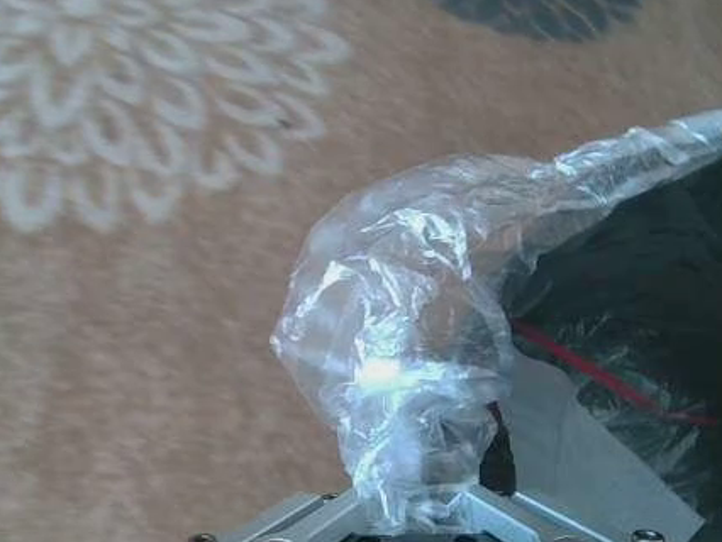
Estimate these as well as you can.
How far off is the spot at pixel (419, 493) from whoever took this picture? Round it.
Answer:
15 centimeters
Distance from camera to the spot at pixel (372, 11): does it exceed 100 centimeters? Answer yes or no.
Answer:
No
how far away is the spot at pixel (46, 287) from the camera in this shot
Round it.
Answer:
45 centimeters
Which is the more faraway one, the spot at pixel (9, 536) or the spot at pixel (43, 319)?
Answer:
The spot at pixel (43, 319)
